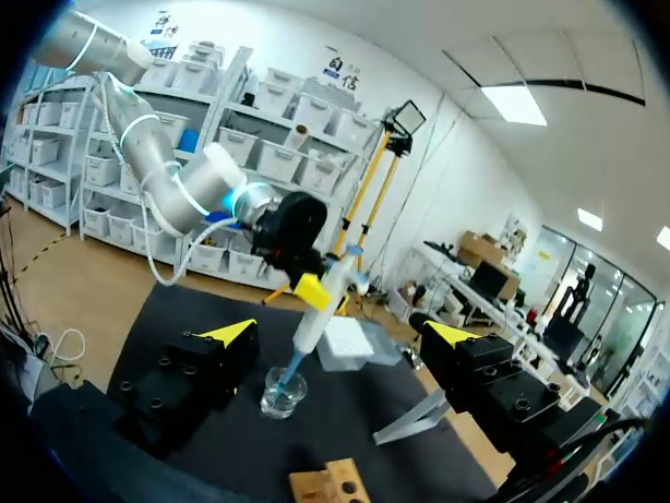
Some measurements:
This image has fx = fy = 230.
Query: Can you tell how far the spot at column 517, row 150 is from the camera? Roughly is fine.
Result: approximately 2.3 meters
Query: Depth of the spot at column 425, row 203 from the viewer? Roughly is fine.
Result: approximately 2.6 meters
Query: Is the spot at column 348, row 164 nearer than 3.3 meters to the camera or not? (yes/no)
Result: yes
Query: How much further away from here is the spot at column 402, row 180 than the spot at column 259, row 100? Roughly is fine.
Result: approximately 1.0 meters
